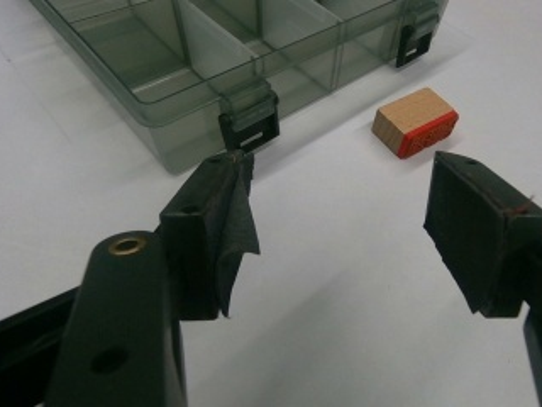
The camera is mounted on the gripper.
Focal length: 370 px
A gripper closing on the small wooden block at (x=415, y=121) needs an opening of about 2.7 cm.
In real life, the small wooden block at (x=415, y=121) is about 3.8 cm long.
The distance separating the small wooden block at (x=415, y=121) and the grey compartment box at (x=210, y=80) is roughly 9.5 cm.
